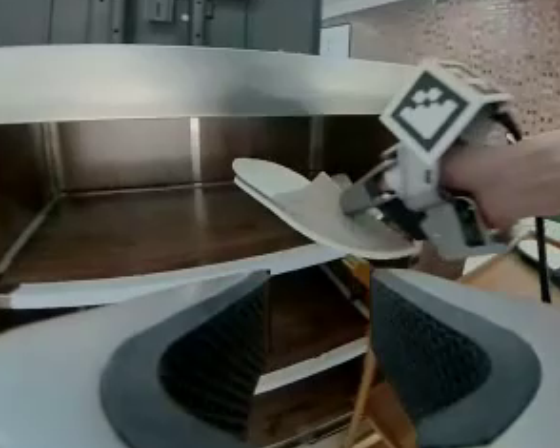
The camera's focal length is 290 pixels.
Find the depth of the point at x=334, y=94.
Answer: 34.8 cm.
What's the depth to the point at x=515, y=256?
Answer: 60.4 cm.
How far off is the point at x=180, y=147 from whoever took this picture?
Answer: 71.6 cm.
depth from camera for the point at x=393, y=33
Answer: 363.8 cm.
